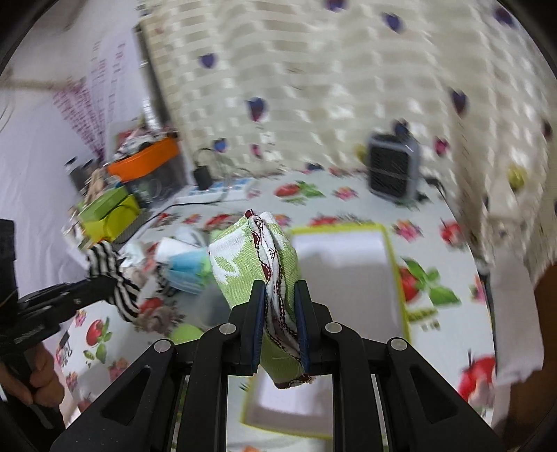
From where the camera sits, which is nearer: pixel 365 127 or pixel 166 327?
pixel 166 327

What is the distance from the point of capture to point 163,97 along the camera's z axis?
1.970ft

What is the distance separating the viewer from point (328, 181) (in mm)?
521

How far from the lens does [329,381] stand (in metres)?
0.178

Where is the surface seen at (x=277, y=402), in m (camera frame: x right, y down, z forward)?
(0.001, 0.174, 0.170)

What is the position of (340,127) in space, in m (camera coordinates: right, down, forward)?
(0.157, -0.261, 0.465)

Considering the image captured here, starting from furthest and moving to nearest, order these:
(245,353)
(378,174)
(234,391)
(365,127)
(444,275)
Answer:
1. (365,127)
2. (378,174)
3. (444,275)
4. (234,391)
5. (245,353)

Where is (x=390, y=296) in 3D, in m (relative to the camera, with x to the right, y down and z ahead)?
(0.144, 0.080, 0.237)

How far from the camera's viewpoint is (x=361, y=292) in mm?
254

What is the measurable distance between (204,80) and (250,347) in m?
0.645

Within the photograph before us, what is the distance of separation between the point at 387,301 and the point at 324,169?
16.89 inches

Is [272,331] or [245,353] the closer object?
[245,353]

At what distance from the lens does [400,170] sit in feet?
1.101

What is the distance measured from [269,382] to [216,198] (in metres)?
0.480

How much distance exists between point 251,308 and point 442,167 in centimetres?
58.9

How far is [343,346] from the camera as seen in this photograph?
6.5cm

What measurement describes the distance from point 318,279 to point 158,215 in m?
0.563

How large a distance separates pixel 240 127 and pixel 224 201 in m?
0.220

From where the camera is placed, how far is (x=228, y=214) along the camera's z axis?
500 mm

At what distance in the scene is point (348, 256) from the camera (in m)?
0.307

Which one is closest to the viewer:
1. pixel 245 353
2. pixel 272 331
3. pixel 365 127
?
pixel 245 353

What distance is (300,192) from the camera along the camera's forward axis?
19.86 inches
